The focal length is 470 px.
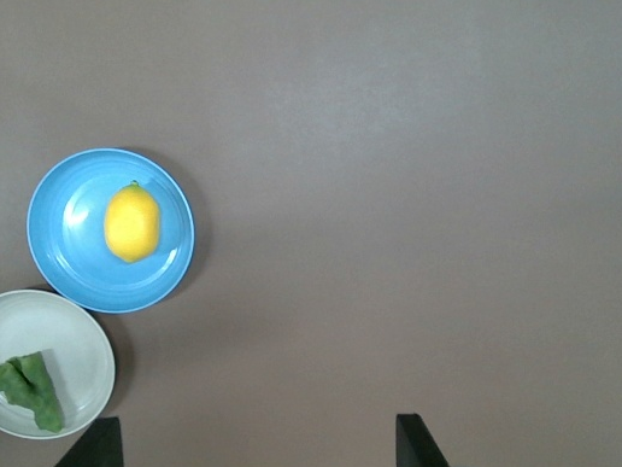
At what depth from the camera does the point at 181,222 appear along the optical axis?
1.845 ft

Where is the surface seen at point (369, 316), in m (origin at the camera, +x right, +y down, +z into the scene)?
(0.075, 0.108, 0.603)

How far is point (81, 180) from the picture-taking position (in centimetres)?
55.0

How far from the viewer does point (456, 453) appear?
0.636m

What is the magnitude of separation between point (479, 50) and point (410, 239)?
0.239 meters

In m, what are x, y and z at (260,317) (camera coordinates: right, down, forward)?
(-0.065, 0.109, 0.594)

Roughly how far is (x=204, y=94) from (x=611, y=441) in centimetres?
71.5

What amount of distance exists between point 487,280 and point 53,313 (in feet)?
1.813

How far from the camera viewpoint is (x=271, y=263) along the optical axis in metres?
0.586

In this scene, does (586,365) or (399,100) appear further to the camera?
(586,365)

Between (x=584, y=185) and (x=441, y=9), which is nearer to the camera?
(x=441, y=9)

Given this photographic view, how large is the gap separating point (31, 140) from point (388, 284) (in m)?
0.472

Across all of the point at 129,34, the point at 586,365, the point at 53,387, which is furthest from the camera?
the point at 586,365

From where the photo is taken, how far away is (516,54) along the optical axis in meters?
0.573

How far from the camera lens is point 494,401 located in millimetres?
630

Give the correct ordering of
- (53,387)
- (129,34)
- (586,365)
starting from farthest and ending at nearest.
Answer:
(586,365) → (53,387) → (129,34)

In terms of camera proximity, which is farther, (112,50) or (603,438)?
(603,438)

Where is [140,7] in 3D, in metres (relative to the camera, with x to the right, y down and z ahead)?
(-0.197, -0.260, 0.537)

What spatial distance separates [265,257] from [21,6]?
40.6cm

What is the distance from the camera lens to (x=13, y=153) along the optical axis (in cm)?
54.8

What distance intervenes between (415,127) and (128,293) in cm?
40.7

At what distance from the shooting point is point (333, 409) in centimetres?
61.6

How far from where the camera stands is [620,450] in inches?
25.69
